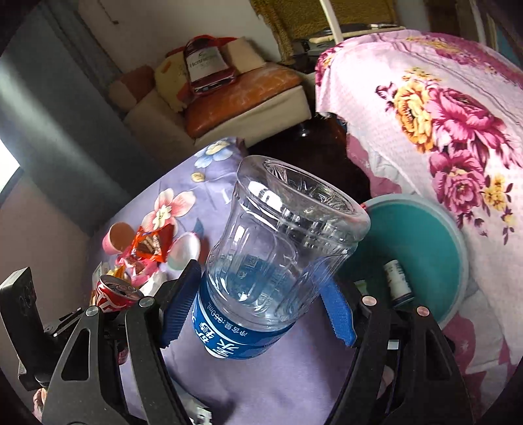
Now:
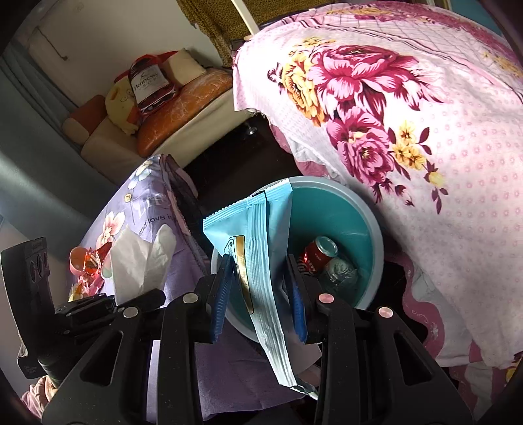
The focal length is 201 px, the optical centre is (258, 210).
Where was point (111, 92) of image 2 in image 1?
[162, 64]
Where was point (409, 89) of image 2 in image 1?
[504, 150]
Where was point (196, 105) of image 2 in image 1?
[259, 96]
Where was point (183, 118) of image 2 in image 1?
[244, 105]
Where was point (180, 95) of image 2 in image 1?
[239, 82]
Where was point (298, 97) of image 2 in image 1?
[409, 121]
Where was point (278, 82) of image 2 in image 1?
[388, 100]
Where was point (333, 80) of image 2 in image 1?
[451, 120]
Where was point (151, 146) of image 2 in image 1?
[204, 128]
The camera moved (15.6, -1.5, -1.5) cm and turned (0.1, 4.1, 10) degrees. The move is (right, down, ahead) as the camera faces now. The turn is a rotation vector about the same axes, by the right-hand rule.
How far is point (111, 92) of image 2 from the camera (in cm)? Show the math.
Match in image 1: (162, 64)
Lens distortion: too large to triangulate
Depth by eye ≈ 93.3 cm
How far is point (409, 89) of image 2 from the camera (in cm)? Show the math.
Match in image 1: (504, 150)
Lens distortion: too large to triangulate
Depth by eye ≈ 13.2 cm
